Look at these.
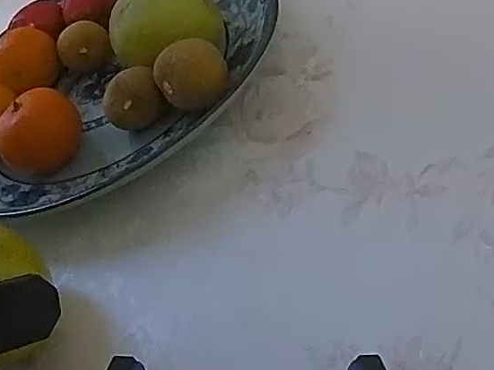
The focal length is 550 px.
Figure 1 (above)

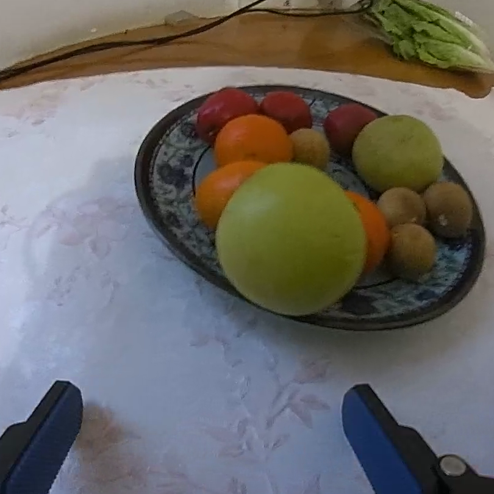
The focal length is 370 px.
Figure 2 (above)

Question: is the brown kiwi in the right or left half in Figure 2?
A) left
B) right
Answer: B) right

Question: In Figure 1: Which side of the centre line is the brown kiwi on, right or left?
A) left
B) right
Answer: A) left

